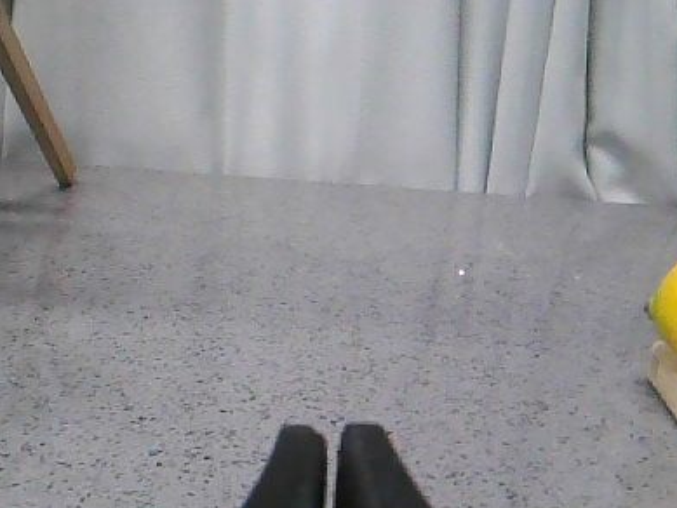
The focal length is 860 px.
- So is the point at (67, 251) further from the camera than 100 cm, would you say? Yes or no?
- no
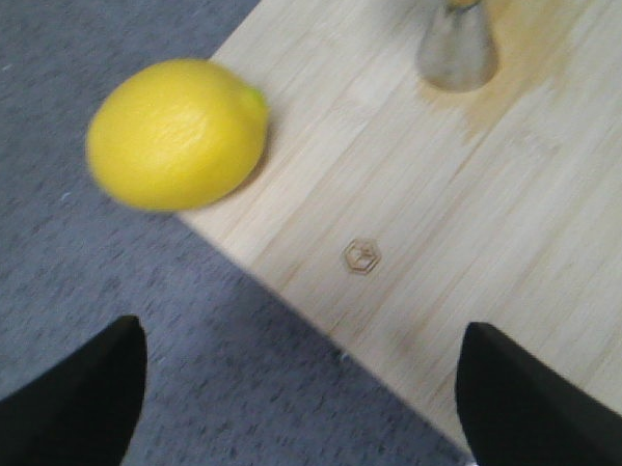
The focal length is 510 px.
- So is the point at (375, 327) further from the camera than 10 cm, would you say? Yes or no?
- yes
